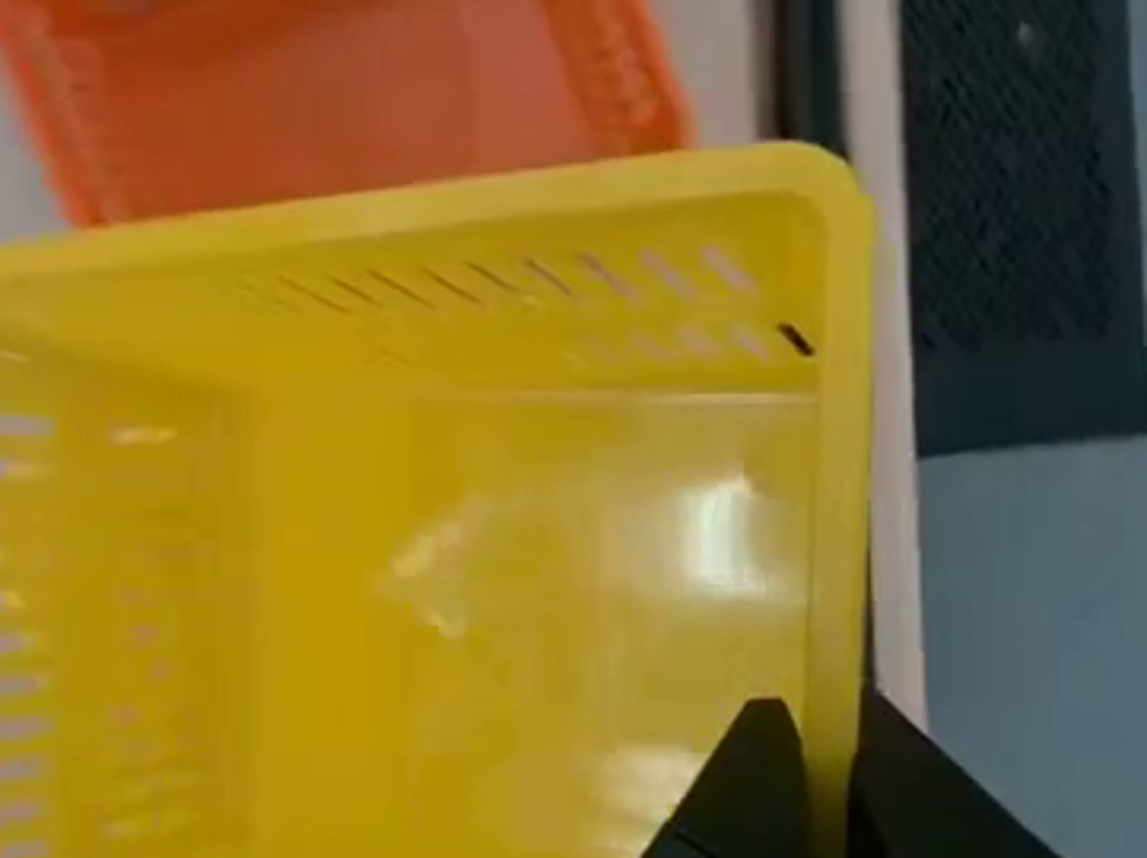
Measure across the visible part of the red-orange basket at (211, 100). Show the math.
True size ≈ 15.9 cm
Edge pixels: (20, 108), (684, 108)
Apparent size = 684 - 20 = 664 px
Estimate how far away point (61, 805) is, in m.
0.170
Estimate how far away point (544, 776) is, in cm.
17.2
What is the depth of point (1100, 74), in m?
0.672
